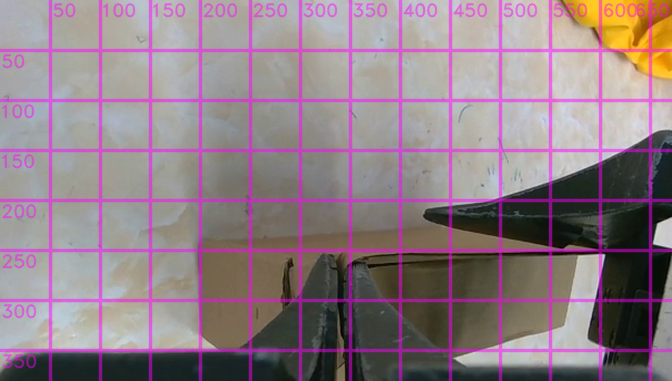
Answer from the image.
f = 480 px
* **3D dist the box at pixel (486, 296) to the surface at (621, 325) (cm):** 6.1
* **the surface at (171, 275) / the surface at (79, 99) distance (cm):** 9.2
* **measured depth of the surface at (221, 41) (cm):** 25.7
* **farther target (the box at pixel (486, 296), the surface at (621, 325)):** box at pixel (486, 296)
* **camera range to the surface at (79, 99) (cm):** 21.8
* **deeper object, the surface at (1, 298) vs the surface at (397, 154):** surface at (397, 154)
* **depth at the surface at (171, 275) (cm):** 24.0
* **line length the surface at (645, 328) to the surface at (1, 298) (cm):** 24.8
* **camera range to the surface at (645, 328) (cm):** 15.9
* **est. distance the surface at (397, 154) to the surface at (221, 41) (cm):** 13.4
